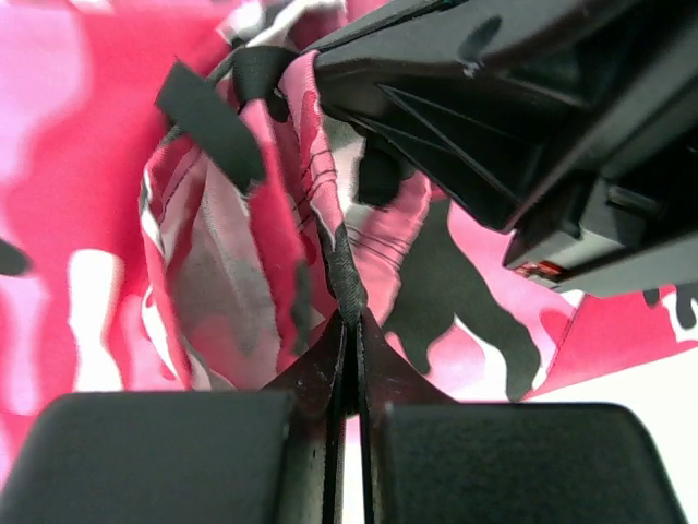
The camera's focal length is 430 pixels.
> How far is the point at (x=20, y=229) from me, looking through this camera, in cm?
It's 15.4 centimetres away.
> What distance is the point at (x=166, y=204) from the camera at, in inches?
It's 5.4 inches away.
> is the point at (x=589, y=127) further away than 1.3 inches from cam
Yes
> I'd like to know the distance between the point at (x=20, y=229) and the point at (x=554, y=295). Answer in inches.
That's roughly 9.3 inches.
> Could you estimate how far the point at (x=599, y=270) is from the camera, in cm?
Depth: 8.6 centimetres.
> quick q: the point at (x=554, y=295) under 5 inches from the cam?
No
